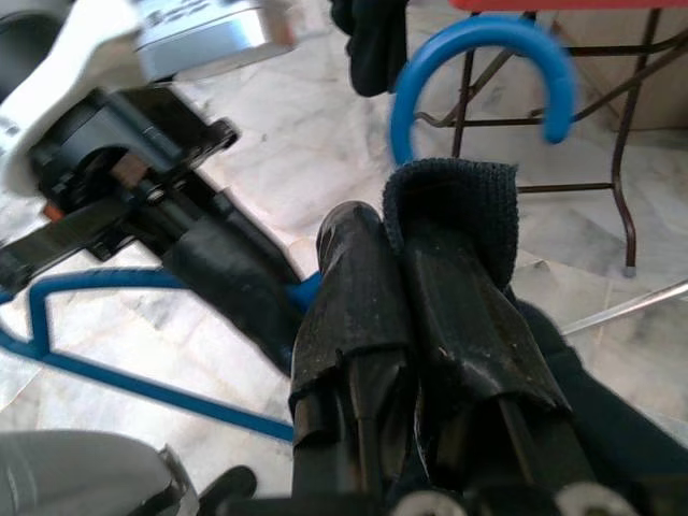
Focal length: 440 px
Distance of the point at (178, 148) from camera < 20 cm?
yes
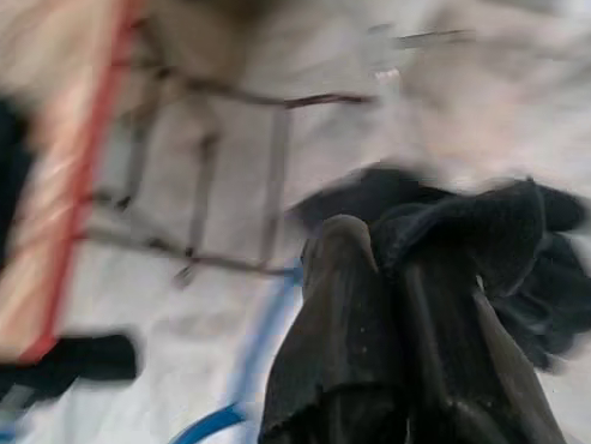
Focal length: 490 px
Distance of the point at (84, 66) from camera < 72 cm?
yes
